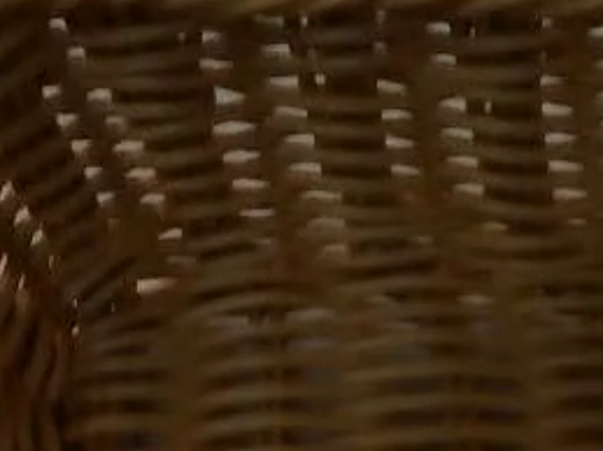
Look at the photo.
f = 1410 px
From this vantage point, how far off is the surface at (x=157, y=166)?
A) 75 cm
B) 49 cm
C) 32 cm
D) 21 cm
D
Find the real distance, not the image one, between the surface at (x=457, y=73) and the surface at (x=157, y=166).
A) 9 cm
B) 5 cm
C) 16 cm
B
Distance of the surface at (x=315, y=147) relative to the surface at (x=124, y=212)? A rough figure will do.
3 cm
How far is the surface at (x=117, y=135) from where the picture was taken?
A) 21 cm
B) 45 cm
A
